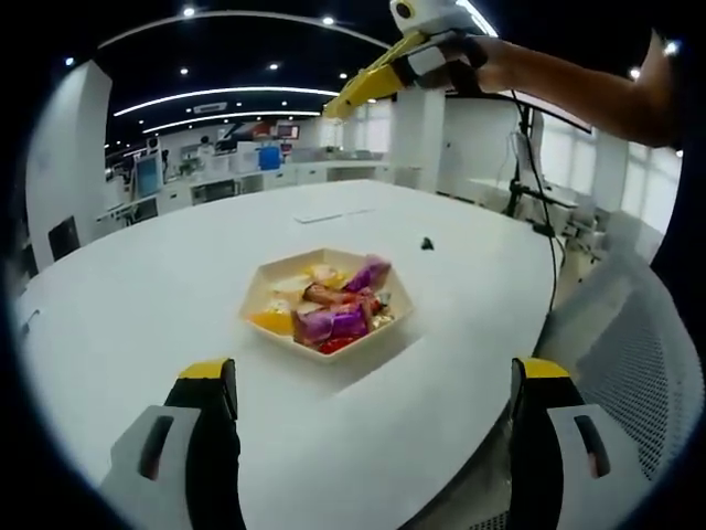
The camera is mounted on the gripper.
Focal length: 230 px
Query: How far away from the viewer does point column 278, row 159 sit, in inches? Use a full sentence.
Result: In this image, the depth of point column 278, row 159 is roughly 90.0 in.
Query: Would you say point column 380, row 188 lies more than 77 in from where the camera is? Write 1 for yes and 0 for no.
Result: 0
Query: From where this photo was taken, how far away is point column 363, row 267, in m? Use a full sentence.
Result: Point column 363, row 267 is at a depth of 0.334 m.
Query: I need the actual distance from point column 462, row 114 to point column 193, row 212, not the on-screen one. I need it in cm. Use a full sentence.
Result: As the crow flies, point column 462, row 114 to point column 193, row 212 is 539.7 cm.
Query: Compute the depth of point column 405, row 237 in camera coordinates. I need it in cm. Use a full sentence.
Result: Point column 405, row 237 has a depth from the camera of 54.7 cm.
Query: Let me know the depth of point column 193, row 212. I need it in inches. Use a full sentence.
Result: The range from the camera to point column 193, row 212 is 28.8 in.
